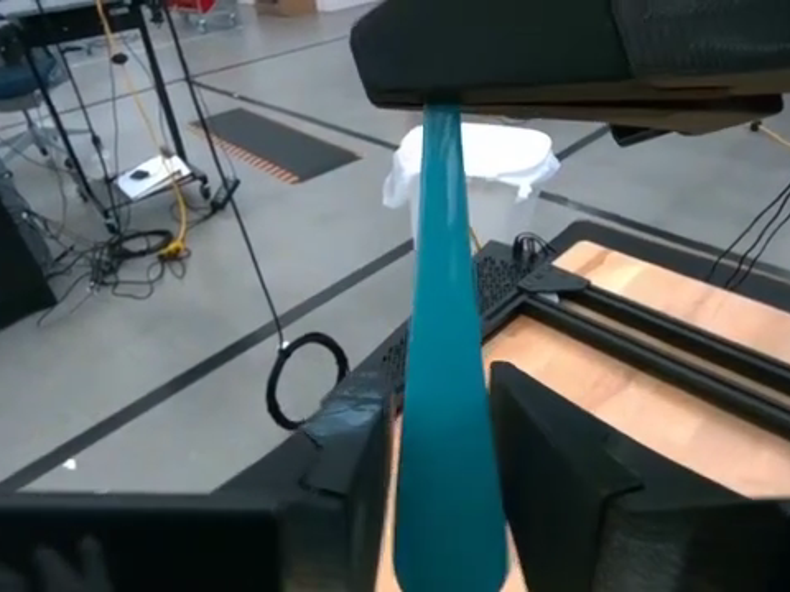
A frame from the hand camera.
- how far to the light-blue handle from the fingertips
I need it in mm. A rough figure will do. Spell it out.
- Thirty-two millimetres.
